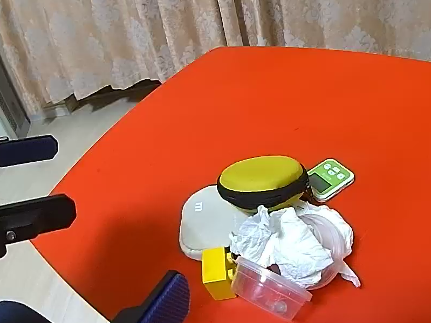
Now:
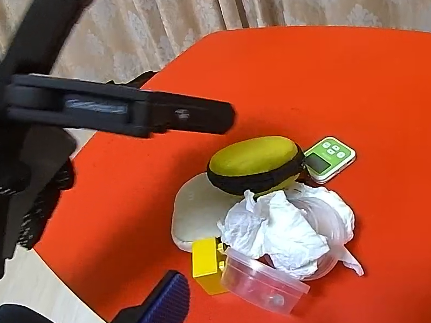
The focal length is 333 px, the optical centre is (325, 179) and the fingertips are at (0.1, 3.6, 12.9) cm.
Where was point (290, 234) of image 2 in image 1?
[299, 246]
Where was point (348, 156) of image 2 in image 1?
[347, 177]
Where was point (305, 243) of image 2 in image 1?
[312, 255]
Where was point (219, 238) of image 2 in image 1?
[228, 248]
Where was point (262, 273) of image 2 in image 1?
[271, 281]
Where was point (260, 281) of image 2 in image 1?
[269, 287]
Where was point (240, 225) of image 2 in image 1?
[252, 237]
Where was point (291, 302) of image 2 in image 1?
[294, 309]
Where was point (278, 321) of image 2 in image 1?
out of view
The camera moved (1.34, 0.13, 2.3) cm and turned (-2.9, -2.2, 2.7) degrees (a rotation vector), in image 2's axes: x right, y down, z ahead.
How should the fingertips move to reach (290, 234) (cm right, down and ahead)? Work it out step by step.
Same point in image 1: (299, 246)
Lens distortion: small
With the camera's turn undone = (299, 246) rotated by (2.9, 2.2, -2.7) degrees = (315, 229)
Parallax in x = 315 − 290 = 25 px
Pixels from centre = 315 − 325 = -10 px
Depth = (focal length × move right − pixels from centre × move ahead) ÷ parallax = (333 × 1.34 − (-10) × 2.3) ÷ 25 = (446.22 − (-23)) ÷ 25 = 469.22 ÷ 25 = 18.8 cm
Right of the camera = (x − centre x) × depth ÷ focal length = (290 − 325) × 18.8 ÷ 333 = -2.0 cm
Down from the camera = (y − centre y) × depth ÷ focal length = (234 − 179) × 18.8 ÷ 333 = 3.1 cm
Offset = (right, down, depth) − fingertips = (-2.0, 3.1, 18.8) − (0.1, 3.6, 12.9) = (-2.1, -0.5, 5.9) cm
Between the fingers? no
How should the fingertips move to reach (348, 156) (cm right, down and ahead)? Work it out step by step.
Same point in image 1: (347, 177)
Lens distortion: too large to triangulate
Depth by eye ≈ 30.4 cm
Right of the camera = (x − centre x) × depth ÷ focal length = (348 − 325) × 30.4 ÷ 333 = 2.1 cm
Down from the camera = (y − centre y) × depth ÷ focal length = (156 − 179) × 30.4 ÷ 333 = -2.1 cm
Offset = (right, down, depth) − fingertips = (2.1, -2.1, 30.4) − (0.1, 3.6, 12.9) = (2.0, -5.7, 17.5) cm
Between the fingers? no
